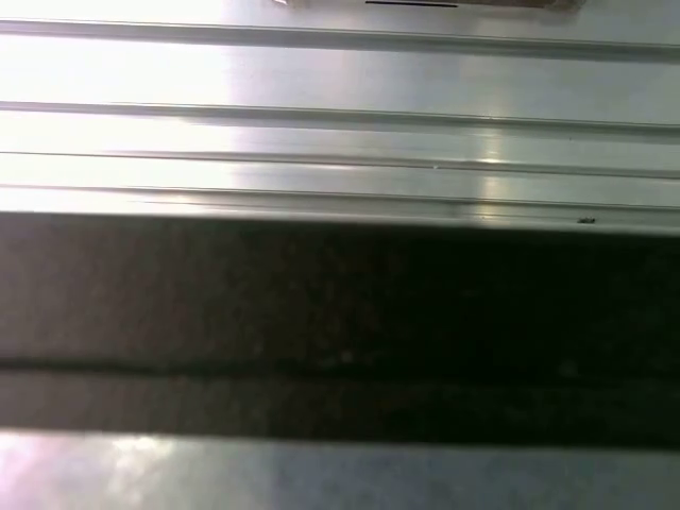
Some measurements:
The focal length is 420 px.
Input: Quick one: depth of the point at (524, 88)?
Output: The camera depth at the point at (524, 88) is 8.0 inches.
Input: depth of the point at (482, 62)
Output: The distance between the lens and the point at (482, 62) is 8.0 inches.
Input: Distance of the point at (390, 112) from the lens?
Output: From the lens, the point at (390, 112) is about 7.9 inches away.
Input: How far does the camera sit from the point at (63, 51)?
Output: Measured from the camera, the point at (63, 51) is 7.9 inches away.
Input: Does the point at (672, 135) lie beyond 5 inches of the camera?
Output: yes
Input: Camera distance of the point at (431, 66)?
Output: Measured from the camera, the point at (431, 66) is 8.0 inches away.
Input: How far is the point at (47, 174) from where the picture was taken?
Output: The camera is separated from the point at (47, 174) by 7.9 inches.
